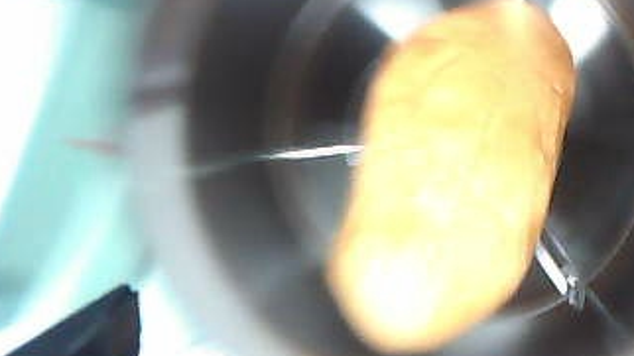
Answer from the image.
How far should the hand move laterally to line up with the potato @ [467, 101]? Reply in plain English.

The left/right displacement of the potato @ [467, 101] relative to the tool tip is 0.012 m right.

What's the distance from my viewpoint to the potato @ [467, 101]? Reply in plain English.

Measured from the camera, the potato @ [467, 101] is 0.199 m away.

